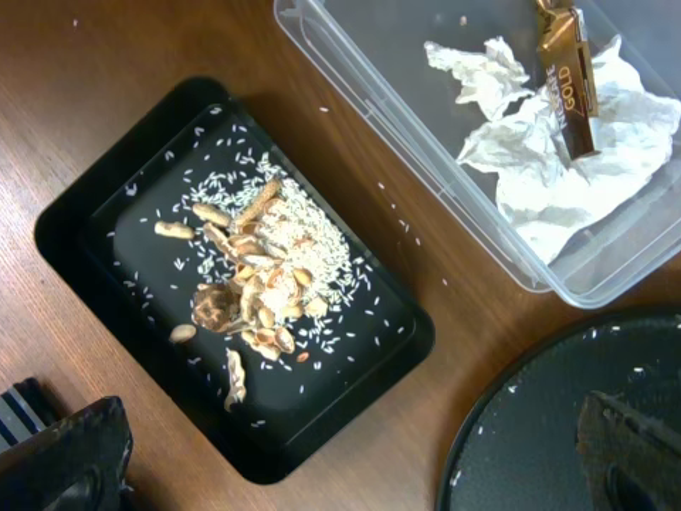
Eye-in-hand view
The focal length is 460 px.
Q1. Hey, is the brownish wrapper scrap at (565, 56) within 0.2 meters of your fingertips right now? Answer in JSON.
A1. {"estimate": false}

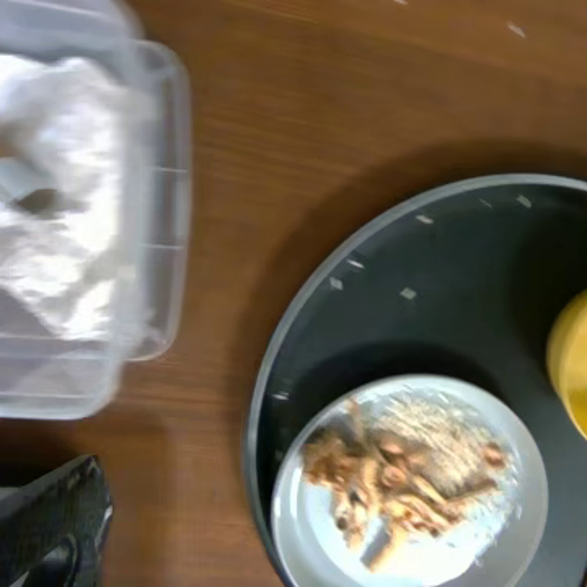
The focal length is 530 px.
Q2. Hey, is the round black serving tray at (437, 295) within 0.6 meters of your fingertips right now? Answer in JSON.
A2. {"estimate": true}

